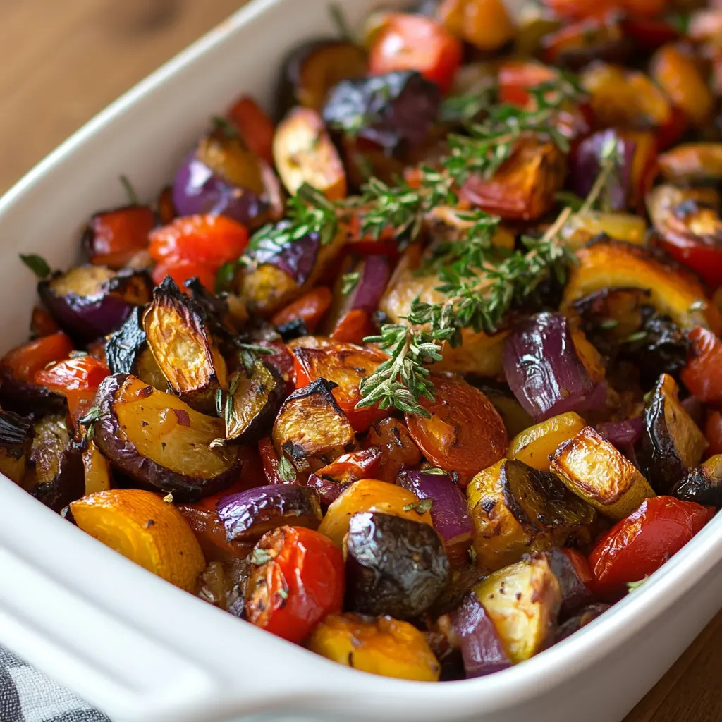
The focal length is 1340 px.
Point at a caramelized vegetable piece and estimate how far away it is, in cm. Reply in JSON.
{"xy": [640, 276], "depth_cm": 38.9}
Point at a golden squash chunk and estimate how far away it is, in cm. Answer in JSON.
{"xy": [185, 347], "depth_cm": 35.5}
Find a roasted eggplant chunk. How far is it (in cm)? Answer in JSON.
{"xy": [161, 441], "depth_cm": 34.3}
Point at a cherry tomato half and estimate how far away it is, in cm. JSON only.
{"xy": [644, 542], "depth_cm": 33.4}
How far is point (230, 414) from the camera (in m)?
0.351
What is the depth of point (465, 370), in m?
0.375
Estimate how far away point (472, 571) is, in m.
0.339
